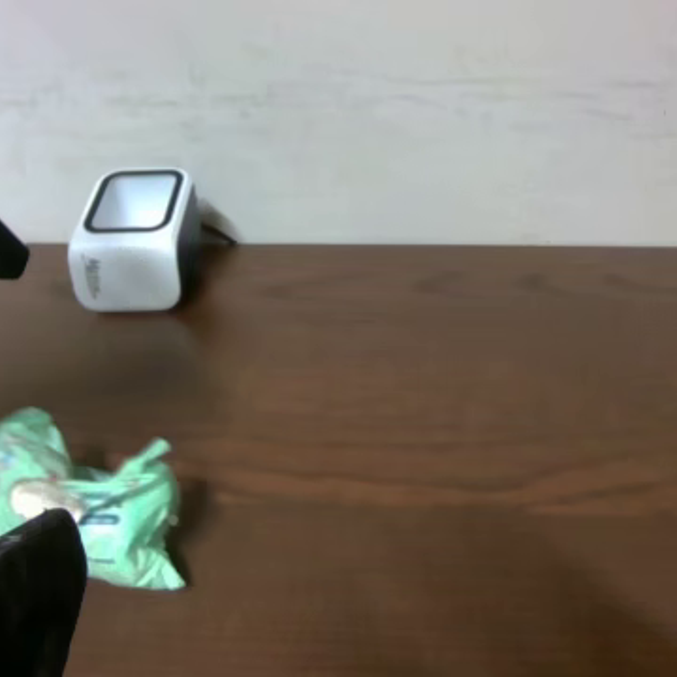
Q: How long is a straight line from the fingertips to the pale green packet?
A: 25.7 cm.
